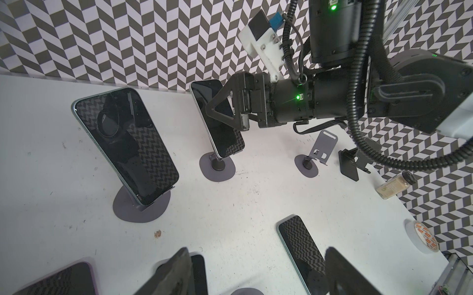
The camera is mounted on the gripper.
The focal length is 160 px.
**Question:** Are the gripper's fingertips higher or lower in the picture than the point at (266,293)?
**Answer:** Higher

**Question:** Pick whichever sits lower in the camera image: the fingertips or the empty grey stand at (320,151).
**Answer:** The fingertips

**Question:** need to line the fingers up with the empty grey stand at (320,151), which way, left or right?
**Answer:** Right

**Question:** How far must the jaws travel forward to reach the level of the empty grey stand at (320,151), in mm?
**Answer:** 376 mm

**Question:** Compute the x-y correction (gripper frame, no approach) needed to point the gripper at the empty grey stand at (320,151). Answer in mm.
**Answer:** 191 mm to the right and 99 mm down

